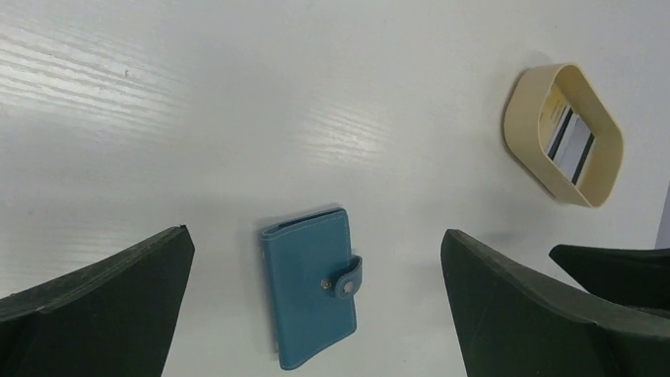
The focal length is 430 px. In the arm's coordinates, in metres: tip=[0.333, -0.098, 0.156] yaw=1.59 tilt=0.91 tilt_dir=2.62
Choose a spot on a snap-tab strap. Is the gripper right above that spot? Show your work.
Snap-tab strap: at (350, 281)
Going straight down, the gripper lands at: (197, 186)
Offset right in the image ≈ 0.109 m
Offset up in the image ≈ -0.081 m
Image right, in the arm's axes = (cos(yaw), sin(yaw)) = (cos(1.59), sin(1.59)) = (-0.019, 1.000)
Image up, in the arm's axes = (-sin(yaw), cos(yaw)) = (-1.000, -0.019)
Move = offset right * image right + offset up * image up = 0.109 * (-0.019, 1.000) + (-0.081) * (-1.000, -0.019) = (0.079, 0.111) m
Target = tip + move = (0.333, -0.098) + (0.079, 0.111) = (0.412, 0.013) m
Distance to move = sqrt(0.079^2 + 0.111^2) = 0.136 m
Lined up (within 0.02 m)? 0.136 >= 0.02, so no
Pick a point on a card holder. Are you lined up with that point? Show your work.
Card holder: at (314, 269)
Going straight down, the gripper lands at: (197, 186)
Offset right in the image ≈ 0.079 m
Offset up in the image ≈ -0.067 m
Image right, in the arm's axes = (cos(yaw), sin(yaw)) = (cos(1.59), sin(1.59)) = (-0.019, 1.000)
Image up, in the arm's axes = (-sin(yaw), cos(yaw)) = (-1.000, -0.019)
Move = offset right * image right + offset up * image up = 0.079 * (-0.019, 1.000) + (-0.067) * (-1.000, -0.019) = (0.065, 0.080) m
Target = tip + move = (0.333, -0.098) + (0.065, 0.080) = (0.398, -0.018) m
Distance to move = sqrt(0.065^2 + 0.080^2) = 0.103 m
Lined up (within 0.02 m)? 0.103 >= 0.02, so no
